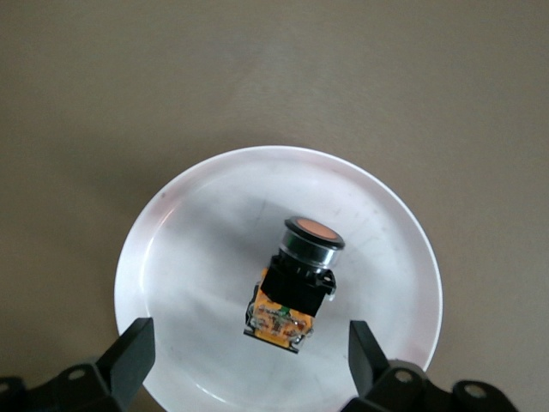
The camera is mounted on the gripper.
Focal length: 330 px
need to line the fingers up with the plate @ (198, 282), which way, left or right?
I'm going with left.

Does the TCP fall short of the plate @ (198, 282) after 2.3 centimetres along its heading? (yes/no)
yes

